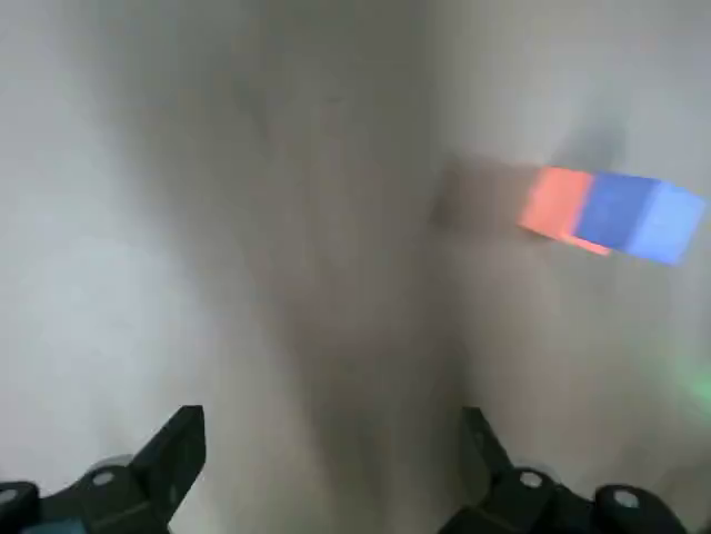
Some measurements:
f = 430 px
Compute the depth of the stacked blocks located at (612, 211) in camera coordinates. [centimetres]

35.0 centimetres

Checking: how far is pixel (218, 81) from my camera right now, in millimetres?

312 millimetres

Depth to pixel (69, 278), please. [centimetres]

32.1 centimetres

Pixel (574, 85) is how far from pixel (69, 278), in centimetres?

47.2 centimetres

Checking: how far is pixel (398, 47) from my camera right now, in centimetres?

34.5 centimetres

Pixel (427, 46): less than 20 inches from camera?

yes

